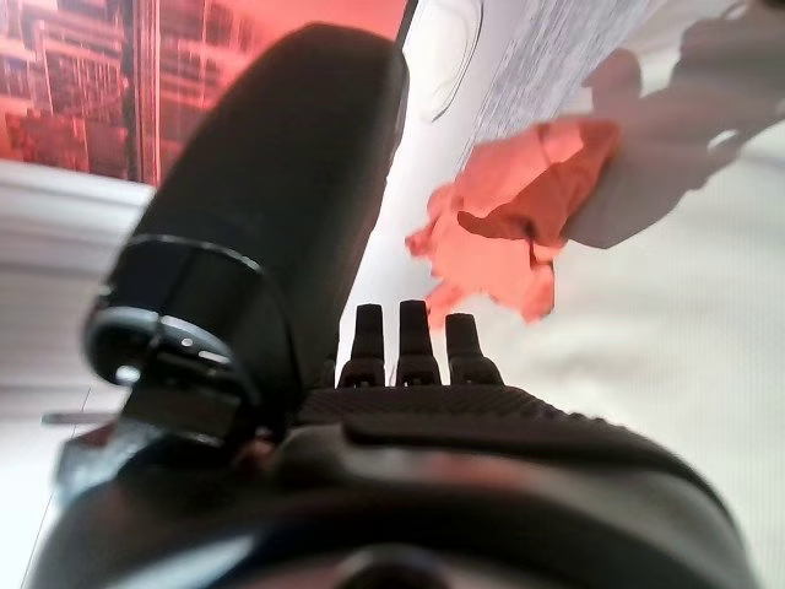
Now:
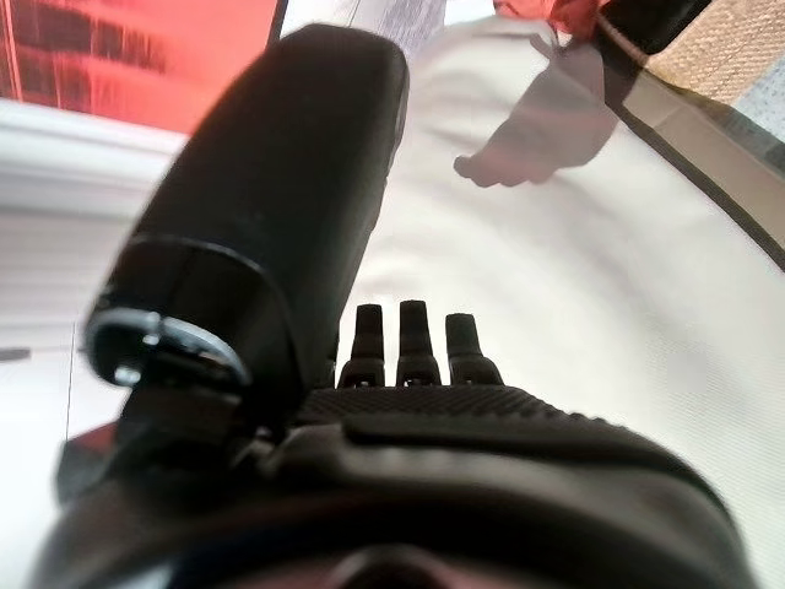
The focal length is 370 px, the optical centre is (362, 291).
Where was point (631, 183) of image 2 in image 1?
out of view
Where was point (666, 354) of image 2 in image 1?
out of view
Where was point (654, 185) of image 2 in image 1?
out of view
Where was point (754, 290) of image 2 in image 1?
out of view
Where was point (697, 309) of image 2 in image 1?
out of view
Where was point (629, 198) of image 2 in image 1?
out of view
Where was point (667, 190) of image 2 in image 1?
out of view
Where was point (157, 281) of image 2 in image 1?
on the gripper
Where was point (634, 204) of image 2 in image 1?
out of view
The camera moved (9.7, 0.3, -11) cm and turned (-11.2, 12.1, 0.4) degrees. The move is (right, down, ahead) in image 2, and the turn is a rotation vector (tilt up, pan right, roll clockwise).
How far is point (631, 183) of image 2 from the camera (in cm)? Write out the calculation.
Match in image 1: out of view, so can't triangulate
Depth by eye ~ 33.7 cm
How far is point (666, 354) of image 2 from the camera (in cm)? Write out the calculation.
Match in image 1: out of view, so can't triangulate
Depth by eye ~ 26.8 cm
